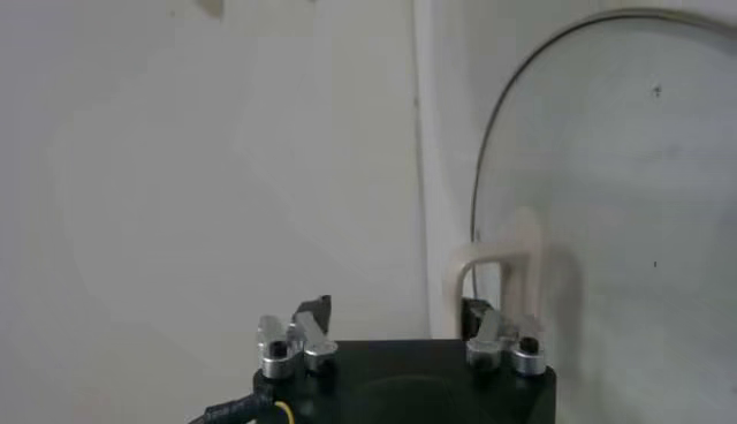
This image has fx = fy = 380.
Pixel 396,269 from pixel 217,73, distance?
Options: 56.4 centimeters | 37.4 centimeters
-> 37.4 centimeters
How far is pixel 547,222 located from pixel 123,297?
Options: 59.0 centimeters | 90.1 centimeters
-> 59.0 centimeters
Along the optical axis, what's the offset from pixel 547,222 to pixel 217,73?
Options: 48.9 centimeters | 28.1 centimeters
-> 28.1 centimeters
